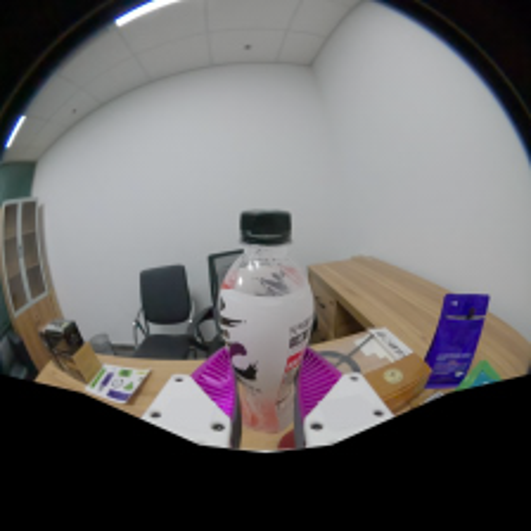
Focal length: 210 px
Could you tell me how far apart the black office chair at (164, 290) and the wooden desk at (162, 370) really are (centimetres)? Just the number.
92.8
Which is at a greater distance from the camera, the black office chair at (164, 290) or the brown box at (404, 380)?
black office chair
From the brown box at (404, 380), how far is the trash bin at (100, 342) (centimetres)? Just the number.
204.0
